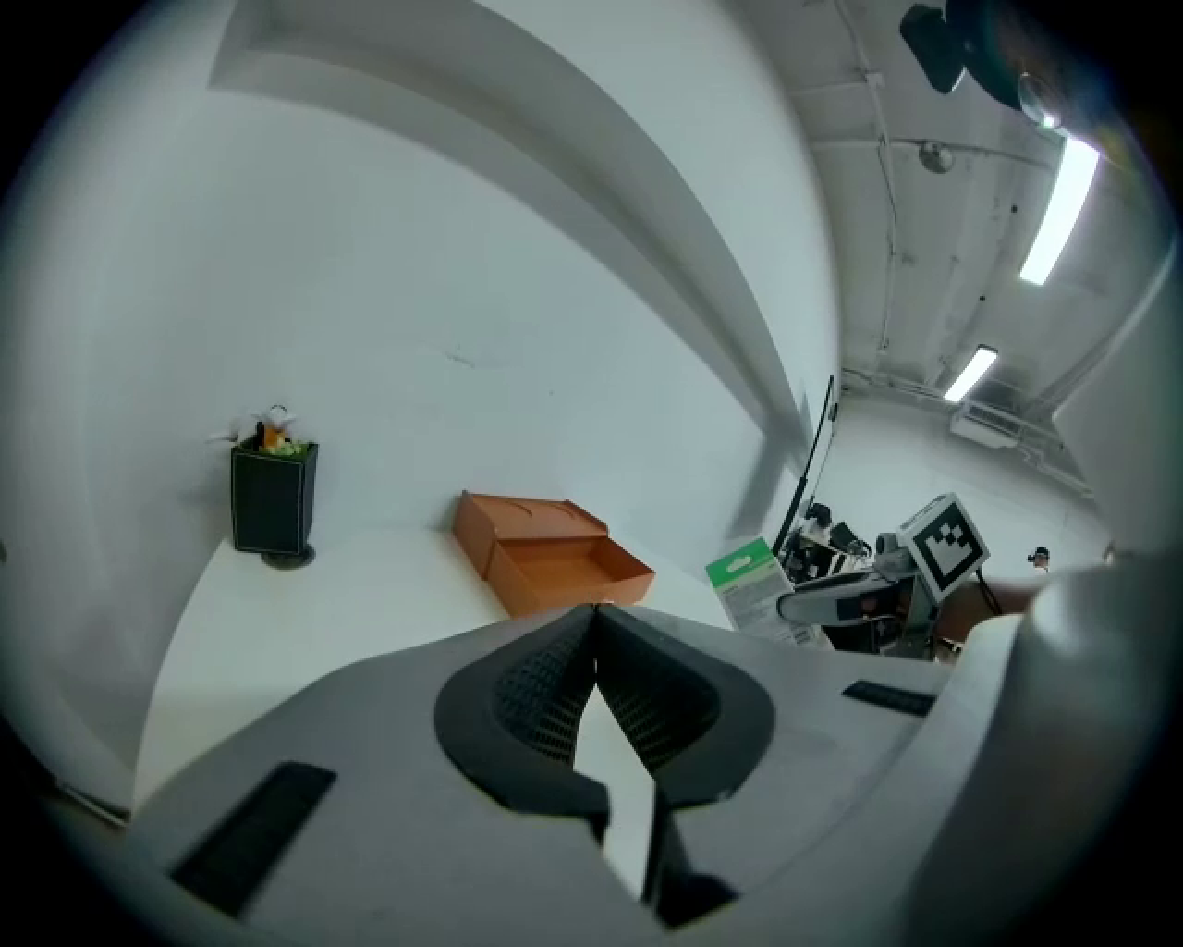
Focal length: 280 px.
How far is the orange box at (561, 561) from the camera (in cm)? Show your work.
True span ≈ 30.9 cm
Edges: (466, 554), (649, 568)
Span in pixels = √((649 − 466)² + (568 − 554)²) = 184 px
Distance = focal length × true span ÷ span in pixels = 280 × 30.9 ÷ 184 = 47.0 cm
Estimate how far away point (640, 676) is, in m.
0.08
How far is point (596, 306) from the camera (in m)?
0.54
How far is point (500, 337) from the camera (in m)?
0.44
